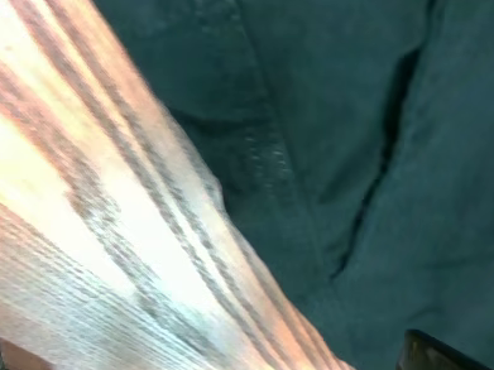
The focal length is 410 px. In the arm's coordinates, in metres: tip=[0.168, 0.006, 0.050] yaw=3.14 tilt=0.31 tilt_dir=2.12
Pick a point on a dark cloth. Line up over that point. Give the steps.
Dark cloth: at (385, 101)
Where the gripper would land: (170, 178)
Error right in the image ≈ 0.075 m
Error up in the image ≈ 0.024 m
Image right, in the arm's axes = (cos(yaw), sin(yaw)) = (cos(3.14), sin(3.14)) = (-1.000, 0.002)
Image up, in the arm's axes = (-sin(yaw), cos(yaw)) = (-0.002, -1.000)
Move = error right * image right + error up * image up = 0.075 * (-1.000, 0.002) + 0.024 * (-0.002, -1.000) = (-0.075, -0.024) m
Target = tip + move = (0.168, 0.006) + (-0.075, -0.024) = (0.093, -0.018) m
Distance to move = sqrt((-0.075)^2 + (-0.024)^2) = 0.079 m
Lined up to begin with (within 0.02 m)? 0.079 >= 0.02, so no
